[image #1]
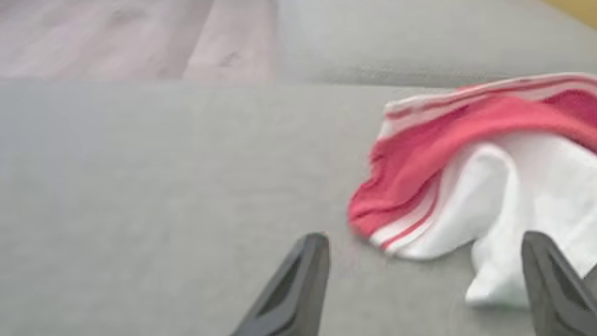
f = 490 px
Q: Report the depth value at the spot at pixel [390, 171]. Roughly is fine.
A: About 23 cm
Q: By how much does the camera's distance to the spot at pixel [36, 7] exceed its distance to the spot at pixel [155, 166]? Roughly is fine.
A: About 172 cm
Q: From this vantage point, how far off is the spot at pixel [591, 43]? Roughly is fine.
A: About 69 cm
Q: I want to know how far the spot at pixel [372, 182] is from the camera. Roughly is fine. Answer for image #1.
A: About 23 cm
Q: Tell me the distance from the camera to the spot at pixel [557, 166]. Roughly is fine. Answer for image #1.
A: About 20 cm
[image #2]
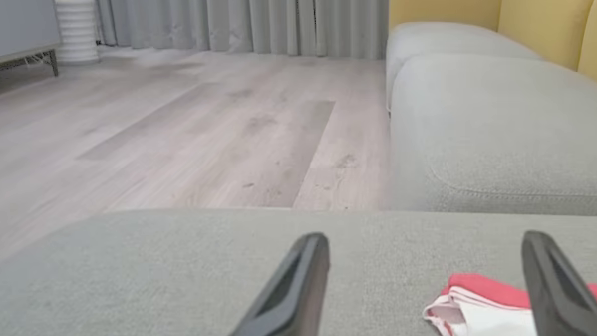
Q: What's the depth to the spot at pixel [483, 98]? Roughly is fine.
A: About 90 cm
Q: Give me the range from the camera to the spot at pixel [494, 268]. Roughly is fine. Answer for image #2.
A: About 32 cm
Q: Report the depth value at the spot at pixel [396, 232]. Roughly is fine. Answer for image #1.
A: About 22 cm
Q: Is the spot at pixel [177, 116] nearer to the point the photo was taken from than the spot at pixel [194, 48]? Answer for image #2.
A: Yes
